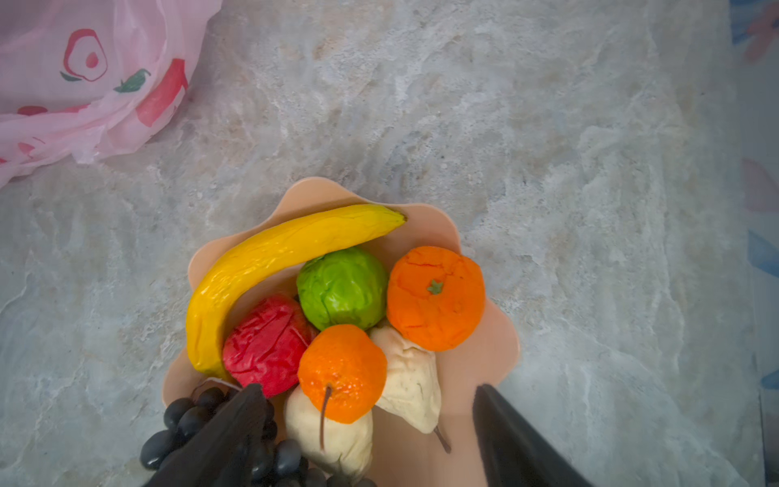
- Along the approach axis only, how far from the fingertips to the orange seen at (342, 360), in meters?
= 0.05
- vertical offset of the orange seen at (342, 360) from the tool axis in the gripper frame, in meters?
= 0.04 down
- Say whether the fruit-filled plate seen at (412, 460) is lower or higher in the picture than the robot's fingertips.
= Lower
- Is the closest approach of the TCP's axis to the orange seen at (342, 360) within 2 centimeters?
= No
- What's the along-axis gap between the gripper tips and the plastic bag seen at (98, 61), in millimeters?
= 266
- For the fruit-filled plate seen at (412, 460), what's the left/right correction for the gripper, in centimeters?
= 4 to the right
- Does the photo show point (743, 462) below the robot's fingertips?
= Yes
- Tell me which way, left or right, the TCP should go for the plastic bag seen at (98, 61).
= left
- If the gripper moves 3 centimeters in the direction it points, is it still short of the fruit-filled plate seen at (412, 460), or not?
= Yes
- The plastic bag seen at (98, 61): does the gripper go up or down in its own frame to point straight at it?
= up
